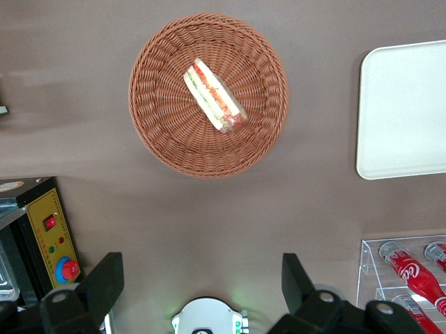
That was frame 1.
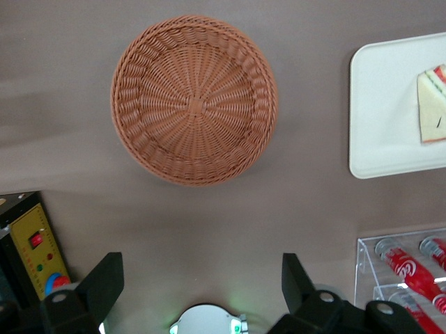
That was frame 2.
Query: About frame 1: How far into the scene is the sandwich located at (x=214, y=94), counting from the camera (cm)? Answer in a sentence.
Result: From where the picture was taken, the sandwich located at (x=214, y=94) is about 44.8 cm away.
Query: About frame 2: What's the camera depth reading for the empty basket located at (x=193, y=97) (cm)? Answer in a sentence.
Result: The distance between the lens and the empty basket located at (x=193, y=97) is 50.9 cm.
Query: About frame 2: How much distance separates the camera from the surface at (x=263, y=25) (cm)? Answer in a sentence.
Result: The depth of the surface at (x=263, y=25) is 48.2 cm.
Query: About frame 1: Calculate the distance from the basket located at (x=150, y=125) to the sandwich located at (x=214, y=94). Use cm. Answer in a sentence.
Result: Going straight from the basket located at (x=150, y=125) to the sandwich located at (x=214, y=94) covers 15.8 cm.
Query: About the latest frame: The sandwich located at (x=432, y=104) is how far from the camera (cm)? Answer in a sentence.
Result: The range from the camera to the sandwich located at (x=432, y=104) is 50.3 cm.
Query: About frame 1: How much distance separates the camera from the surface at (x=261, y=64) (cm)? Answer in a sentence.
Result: The surface at (x=261, y=64) has a depth from the camera of 49.8 cm.
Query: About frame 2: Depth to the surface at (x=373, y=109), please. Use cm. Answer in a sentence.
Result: The depth of the surface at (x=373, y=109) is 53.7 cm.
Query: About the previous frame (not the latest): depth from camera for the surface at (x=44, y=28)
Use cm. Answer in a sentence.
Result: The camera's distance to the surface at (x=44, y=28) comes out to 50.9 cm.
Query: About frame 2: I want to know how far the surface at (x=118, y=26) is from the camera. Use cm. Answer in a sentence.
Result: The surface at (x=118, y=26) is at a depth of 47.7 cm.
